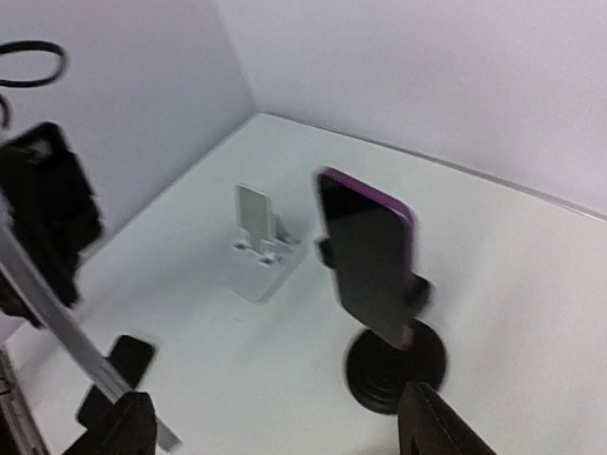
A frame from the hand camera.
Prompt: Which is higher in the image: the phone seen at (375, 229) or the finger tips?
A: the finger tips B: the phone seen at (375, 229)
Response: B

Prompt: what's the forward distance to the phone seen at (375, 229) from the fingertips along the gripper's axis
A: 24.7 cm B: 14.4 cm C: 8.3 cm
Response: B

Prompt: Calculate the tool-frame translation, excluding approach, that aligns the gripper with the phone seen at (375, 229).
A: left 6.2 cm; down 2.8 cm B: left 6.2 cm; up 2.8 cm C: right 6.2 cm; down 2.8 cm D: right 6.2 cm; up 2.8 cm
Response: C

